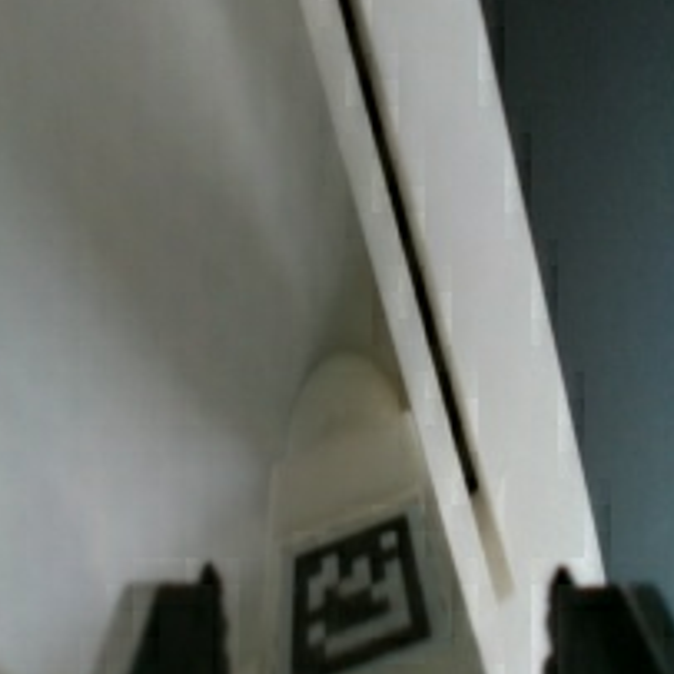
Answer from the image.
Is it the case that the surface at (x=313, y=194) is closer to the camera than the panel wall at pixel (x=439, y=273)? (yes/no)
No

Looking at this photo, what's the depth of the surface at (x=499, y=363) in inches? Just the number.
4.4

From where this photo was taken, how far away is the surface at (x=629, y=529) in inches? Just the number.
6.0

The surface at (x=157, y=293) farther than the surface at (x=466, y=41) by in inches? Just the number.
1.3

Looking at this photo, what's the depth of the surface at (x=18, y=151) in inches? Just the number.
5.0

